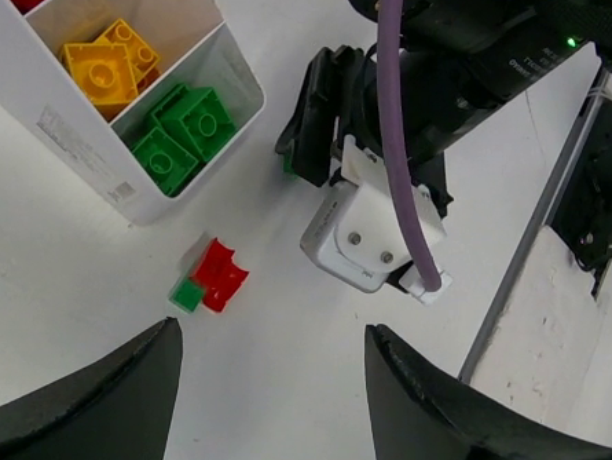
<question>To get farther from the green lego seen at (x=189, y=294), which way should the gripper slide sideways in the camera's view, right or left?</question>
<answer>right</answer>
<question>If this photo were rotated 180 degrees, which side would the green brick seen at (x=171, y=165) be on, left or right?</question>
<answer>right</answer>
<question>If a horizontal line sweeps down the photo from its top edge, which would it touch first, the green lego seen at (x=189, y=294) or the green brick seen at (x=171, y=165)?</question>
<answer>the green brick</answer>
<question>To put the green brick seen at (x=171, y=165) at the image centre by turning the camera, should the camera turn right or left?</question>
<answer>left</answer>
